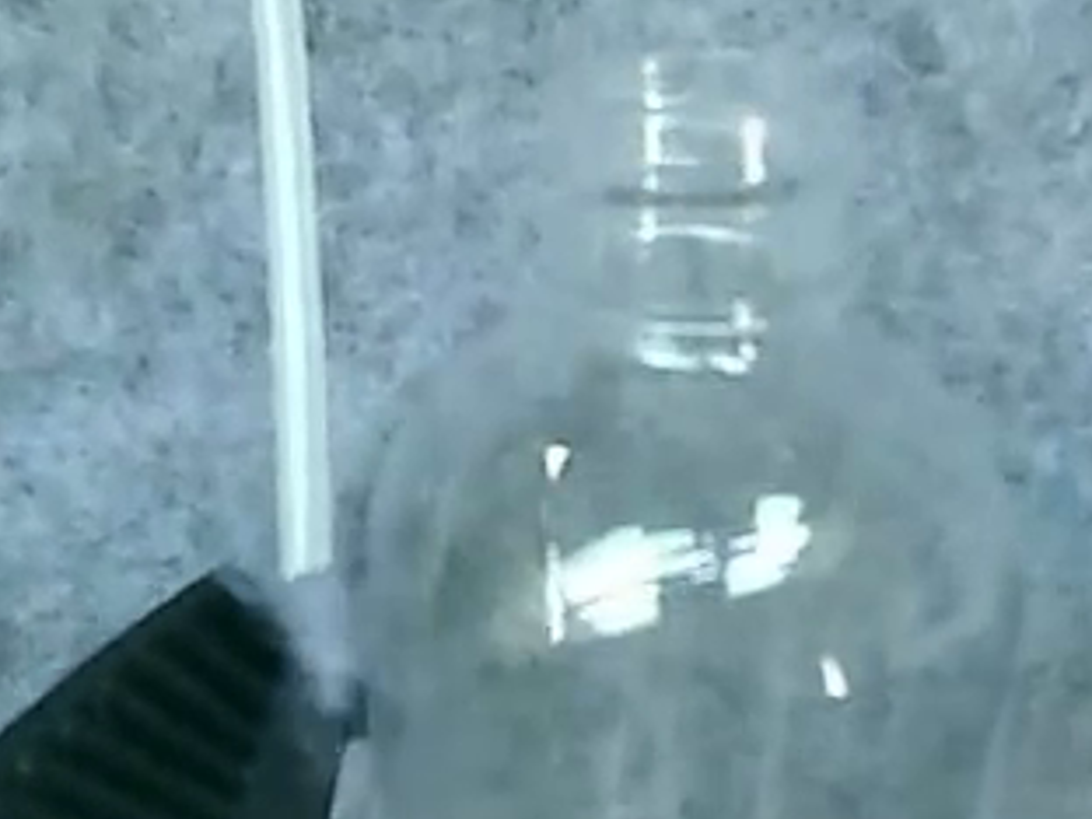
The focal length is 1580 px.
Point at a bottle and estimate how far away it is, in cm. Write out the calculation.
Position in the image: (691, 617)
Edge pixels: (362, 596), (1009, 596)
Size in the image = 1009 - 362 = 647 px
Physical size ≈ 4.9 cm
Distance from the camera = focal length · physical size / size in the image = 1580 · 4.9 / 647 = 12.0 cm
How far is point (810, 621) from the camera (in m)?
0.115
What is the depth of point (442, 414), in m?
0.120
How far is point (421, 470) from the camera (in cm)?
12.0
